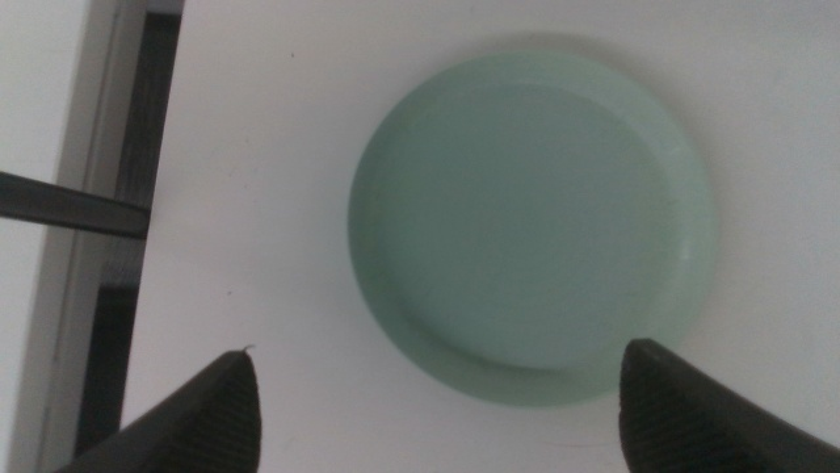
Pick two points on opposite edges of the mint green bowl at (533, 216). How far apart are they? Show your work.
Physical size ≈ 18.7 cm
Edge pixels: (385, 331), (674, 121)
Size in pixels = sqrt((674 - 385)^2 + (331 - 121)^2) = 357 px
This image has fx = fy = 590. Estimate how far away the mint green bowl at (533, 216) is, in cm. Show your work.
Distance from the camera = focal length * physical size / size in pixels = 590 * 18.7 / 357 = 30.9 cm
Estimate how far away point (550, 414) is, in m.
0.305
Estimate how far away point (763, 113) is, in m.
0.317
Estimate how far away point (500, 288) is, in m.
0.312
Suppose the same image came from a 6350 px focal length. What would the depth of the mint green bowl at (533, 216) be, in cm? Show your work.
Distance from the camera = focal length * physical size / size in pixels = 6350 * 18.7 / 357 = 332.6 cm
